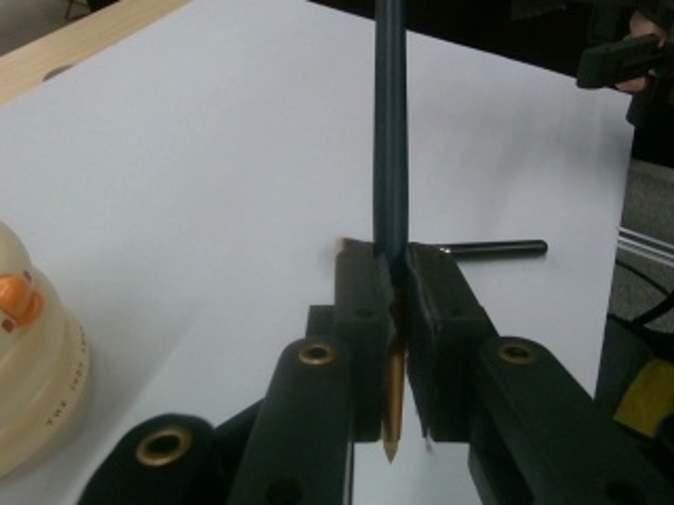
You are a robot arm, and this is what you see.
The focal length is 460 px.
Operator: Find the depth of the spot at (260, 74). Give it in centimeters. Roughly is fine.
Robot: 45 centimeters
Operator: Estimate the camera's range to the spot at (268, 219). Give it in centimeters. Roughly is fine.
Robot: 33 centimeters
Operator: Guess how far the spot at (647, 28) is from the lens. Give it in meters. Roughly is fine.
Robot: 0.28 meters
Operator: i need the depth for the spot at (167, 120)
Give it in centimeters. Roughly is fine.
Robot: 39 centimeters
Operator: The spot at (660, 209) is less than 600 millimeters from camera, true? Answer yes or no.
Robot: no
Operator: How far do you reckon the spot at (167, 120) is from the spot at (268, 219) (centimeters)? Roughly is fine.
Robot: 14 centimeters
